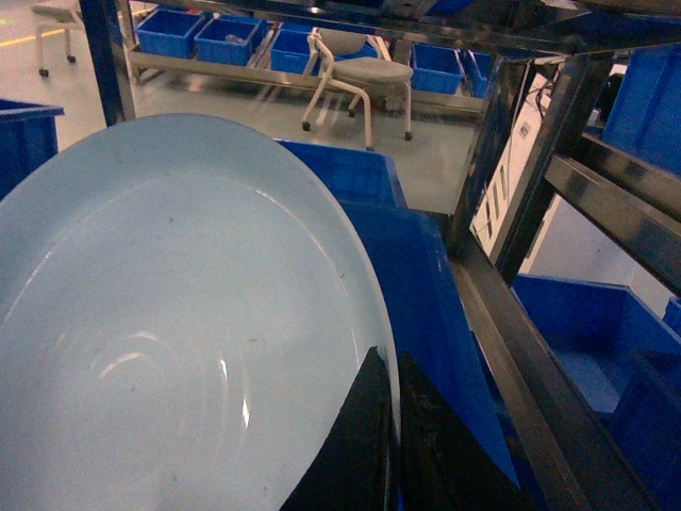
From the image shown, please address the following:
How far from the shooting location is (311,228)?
0.374ft

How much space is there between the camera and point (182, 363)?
0.13 metres

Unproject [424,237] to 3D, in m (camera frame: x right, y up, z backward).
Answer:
(0.065, 0.023, -0.357)

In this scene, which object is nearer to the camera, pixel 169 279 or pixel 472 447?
pixel 472 447

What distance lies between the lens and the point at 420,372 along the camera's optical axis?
8.6cm

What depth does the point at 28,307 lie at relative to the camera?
0.14 meters

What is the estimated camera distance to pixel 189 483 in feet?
0.36

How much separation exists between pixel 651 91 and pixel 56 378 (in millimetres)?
863

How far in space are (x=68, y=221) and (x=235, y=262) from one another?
0.216 feet

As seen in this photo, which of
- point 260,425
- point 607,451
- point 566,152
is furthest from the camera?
point 566,152

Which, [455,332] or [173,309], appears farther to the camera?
[455,332]

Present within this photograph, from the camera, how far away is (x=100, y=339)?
139 mm

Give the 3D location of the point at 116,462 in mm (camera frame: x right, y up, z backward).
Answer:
(-66, -57, -123)

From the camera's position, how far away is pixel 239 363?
0.397 ft

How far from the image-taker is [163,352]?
131 millimetres

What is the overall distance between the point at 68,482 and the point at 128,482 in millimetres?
20

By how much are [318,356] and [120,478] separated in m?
0.07
